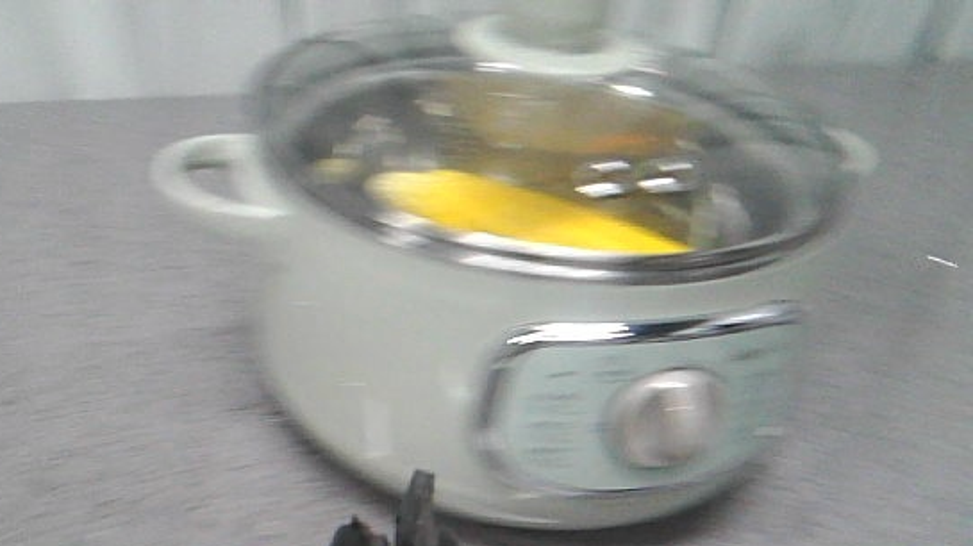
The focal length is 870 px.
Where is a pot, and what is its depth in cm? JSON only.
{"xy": [550, 248], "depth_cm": 27.3}
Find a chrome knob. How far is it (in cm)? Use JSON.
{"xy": [665, 418], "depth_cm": 29.0}
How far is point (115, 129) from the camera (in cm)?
65.3
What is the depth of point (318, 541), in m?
0.353
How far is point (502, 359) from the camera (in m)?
0.286
